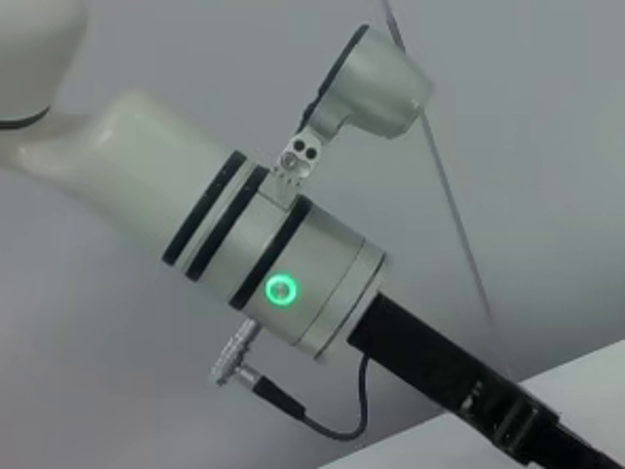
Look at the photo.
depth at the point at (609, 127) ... 78.6 cm.
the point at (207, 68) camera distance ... 73.4 cm.
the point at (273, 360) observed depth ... 78.3 cm.
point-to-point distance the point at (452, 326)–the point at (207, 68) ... 22.5 cm.
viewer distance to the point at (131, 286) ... 75.0 cm.
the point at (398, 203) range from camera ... 77.8 cm.
